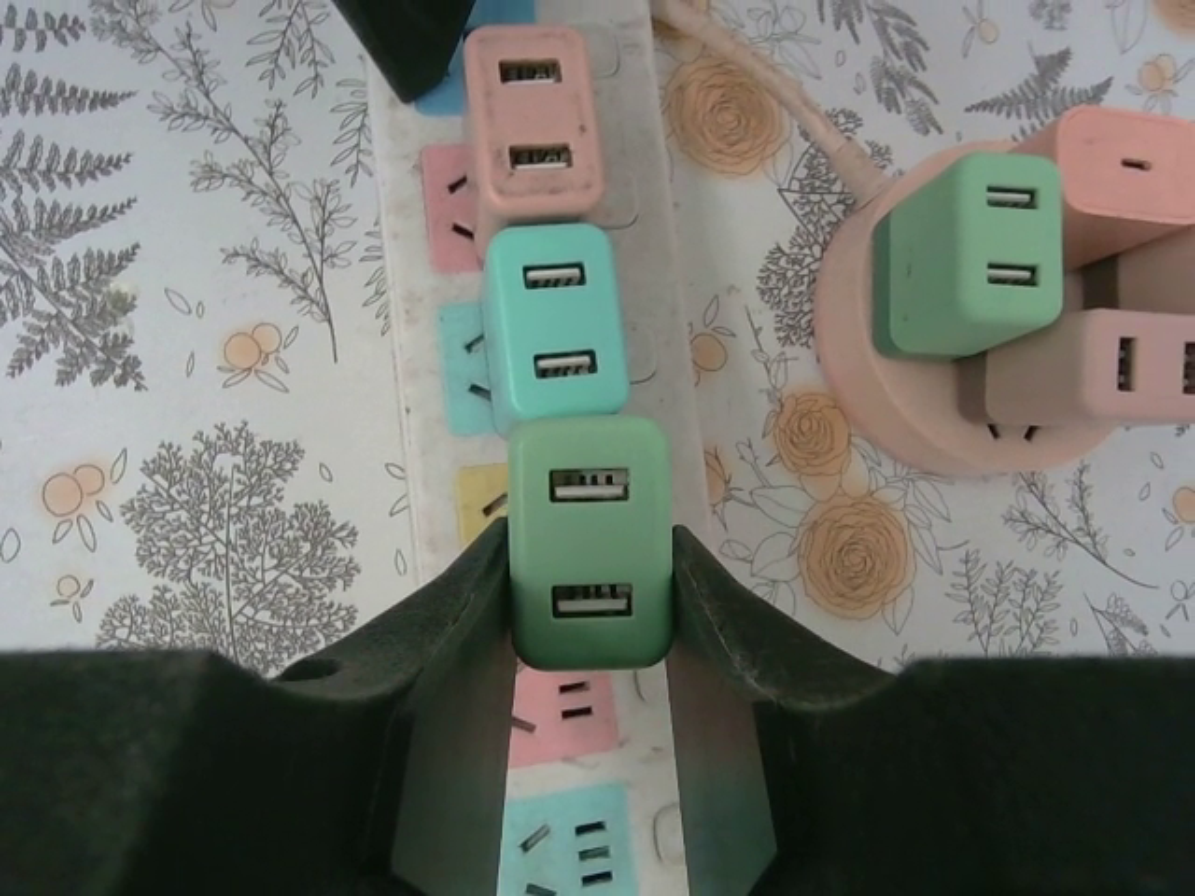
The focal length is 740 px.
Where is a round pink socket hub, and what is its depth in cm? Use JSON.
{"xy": [878, 392], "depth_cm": 21.1}
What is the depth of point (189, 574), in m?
0.200
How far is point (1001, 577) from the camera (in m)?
0.243
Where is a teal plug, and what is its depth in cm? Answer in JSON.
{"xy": [555, 325], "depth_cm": 14.6}
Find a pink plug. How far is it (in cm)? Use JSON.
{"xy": [533, 112], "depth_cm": 14.7}
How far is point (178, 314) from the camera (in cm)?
20.4
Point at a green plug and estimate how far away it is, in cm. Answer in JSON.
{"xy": [589, 493], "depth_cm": 11.7}
